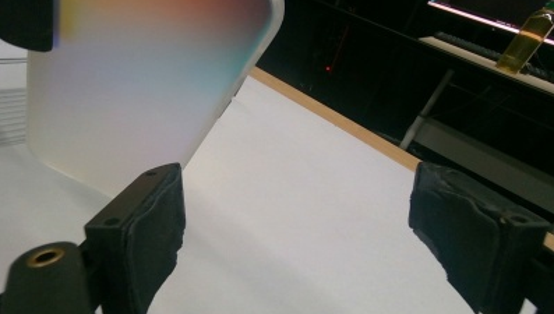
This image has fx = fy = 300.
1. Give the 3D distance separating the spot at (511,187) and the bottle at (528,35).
82.3 cm
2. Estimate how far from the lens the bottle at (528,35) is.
98.7 cm
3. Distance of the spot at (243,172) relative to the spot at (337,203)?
10.1 cm
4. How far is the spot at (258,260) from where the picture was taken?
22.9 cm
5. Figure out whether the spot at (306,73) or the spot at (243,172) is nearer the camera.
The spot at (243,172)
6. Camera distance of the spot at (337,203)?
31.3 cm
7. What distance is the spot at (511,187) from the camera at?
150.1 cm
